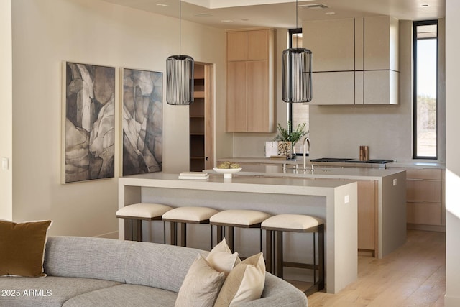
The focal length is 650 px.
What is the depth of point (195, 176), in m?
6.207
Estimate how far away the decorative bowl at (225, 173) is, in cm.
625.8
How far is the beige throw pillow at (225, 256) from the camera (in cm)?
337.4
